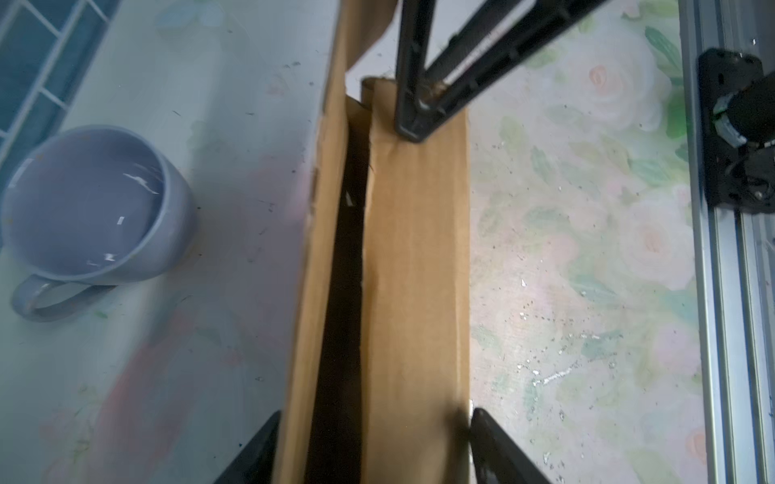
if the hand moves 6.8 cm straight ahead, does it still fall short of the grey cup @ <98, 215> Yes.
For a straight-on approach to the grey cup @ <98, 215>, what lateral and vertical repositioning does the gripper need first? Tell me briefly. 24.1 cm to the left and 1.4 cm up to line up with the grey cup @ <98, 215>.
